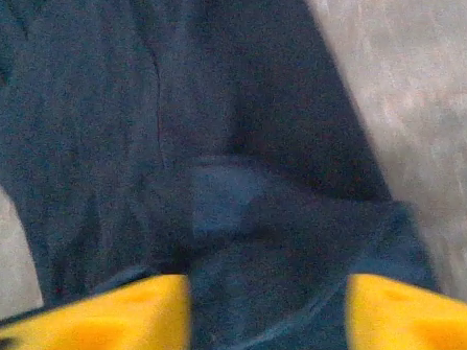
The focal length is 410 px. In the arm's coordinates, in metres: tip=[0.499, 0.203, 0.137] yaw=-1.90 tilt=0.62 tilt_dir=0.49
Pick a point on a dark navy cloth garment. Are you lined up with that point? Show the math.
Dark navy cloth garment: at (176, 133)
Going straight down, the gripper lands at: (371, 210)
Gap right in the image ≈ -0.111 m
Gap up in the image ≈ 0.033 m
Image right, in the arm's axes = (cos(yaw), sin(yaw)) = (cos(-1.90), sin(-1.90)) = (-0.323, -0.946)
Image up, in the arm's axes = (-sin(yaw), cos(yaw)) = (0.946, -0.323)
Move = gap right × image right + gap up × image up = -0.111 × (-0.323, -0.946) + 0.033 × (0.946, -0.323) = (0.067, 0.094) m
Target = tip + move = (0.499, 0.203) + (0.067, 0.094) = (0.566, 0.297) m
Distance to move = √(0.067² + 0.094²) = 0.115 m
Lined up (within 0.02 m)? 0.115 ≥ 0.02, so no
